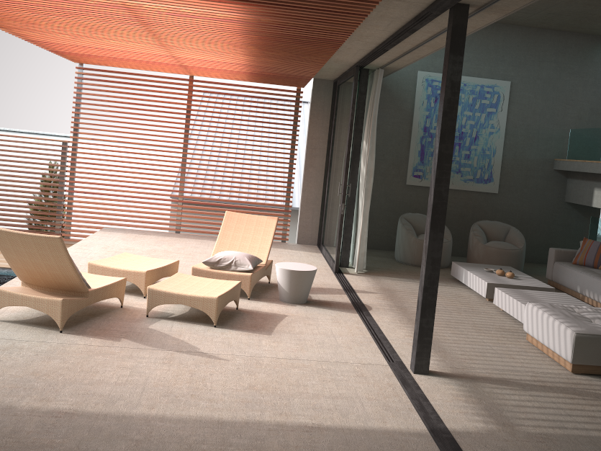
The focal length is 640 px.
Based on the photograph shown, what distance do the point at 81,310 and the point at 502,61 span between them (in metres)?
8.62

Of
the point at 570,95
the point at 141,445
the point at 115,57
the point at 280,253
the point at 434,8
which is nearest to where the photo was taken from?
the point at 141,445

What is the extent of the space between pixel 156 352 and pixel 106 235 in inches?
221

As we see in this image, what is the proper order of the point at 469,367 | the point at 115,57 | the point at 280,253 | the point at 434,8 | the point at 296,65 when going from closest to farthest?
1. the point at 434,8
2. the point at 469,367
3. the point at 296,65
4. the point at 115,57
5. the point at 280,253

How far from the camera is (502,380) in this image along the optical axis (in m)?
5.22

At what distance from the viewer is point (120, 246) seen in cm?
958

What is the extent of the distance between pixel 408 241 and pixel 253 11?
596 cm

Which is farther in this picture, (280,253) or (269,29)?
(280,253)

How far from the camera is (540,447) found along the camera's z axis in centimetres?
406

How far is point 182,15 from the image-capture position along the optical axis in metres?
5.53

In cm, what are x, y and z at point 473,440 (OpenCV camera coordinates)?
(108, 134, 406)

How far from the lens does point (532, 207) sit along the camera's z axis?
11.7 meters

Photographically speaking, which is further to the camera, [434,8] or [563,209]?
[563,209]

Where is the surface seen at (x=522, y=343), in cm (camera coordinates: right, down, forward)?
(220, 116, 637)

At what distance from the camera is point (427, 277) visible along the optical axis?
508 centimetres

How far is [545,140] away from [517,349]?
6.52m

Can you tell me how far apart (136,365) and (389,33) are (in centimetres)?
395

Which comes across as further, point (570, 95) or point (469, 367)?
point (570, 95)

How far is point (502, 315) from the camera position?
293 inches

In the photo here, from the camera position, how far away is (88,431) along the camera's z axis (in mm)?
3750

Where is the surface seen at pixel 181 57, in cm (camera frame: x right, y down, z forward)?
(-162, -229, 859)

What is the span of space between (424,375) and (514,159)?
7439 millimetres

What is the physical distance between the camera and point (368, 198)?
29.9 ft
